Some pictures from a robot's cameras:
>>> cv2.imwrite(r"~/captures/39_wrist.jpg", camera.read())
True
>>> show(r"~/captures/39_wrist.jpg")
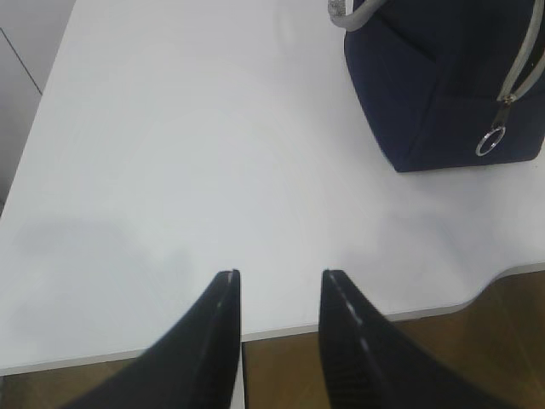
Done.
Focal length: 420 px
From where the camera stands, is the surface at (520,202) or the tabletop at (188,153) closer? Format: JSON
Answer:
{"answer": "surface at (520,202)"}
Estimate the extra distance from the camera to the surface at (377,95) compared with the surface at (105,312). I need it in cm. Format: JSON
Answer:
{"answer_cm": 7.8}
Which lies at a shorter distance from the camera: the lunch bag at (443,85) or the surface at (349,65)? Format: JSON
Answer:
{"answer": "lunch bag at (443,85)"}
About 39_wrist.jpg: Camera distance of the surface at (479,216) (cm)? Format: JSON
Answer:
{"answer_cm": 36.9}
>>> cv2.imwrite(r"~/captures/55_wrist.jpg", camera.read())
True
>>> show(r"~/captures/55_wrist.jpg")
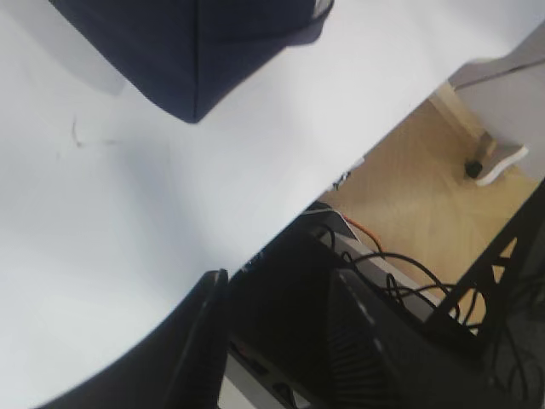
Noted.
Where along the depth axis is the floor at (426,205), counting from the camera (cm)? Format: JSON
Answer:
{"answer_cm": 133.5}
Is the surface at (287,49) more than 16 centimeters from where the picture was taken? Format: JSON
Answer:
{"answer": true}
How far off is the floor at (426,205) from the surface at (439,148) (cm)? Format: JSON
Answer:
{"answer_cm": 19.3}
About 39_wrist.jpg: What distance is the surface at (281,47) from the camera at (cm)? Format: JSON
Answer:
{"answer_cm": 54.7}
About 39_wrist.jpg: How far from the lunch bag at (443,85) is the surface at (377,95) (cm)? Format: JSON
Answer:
{"answer_cm": 8.5}
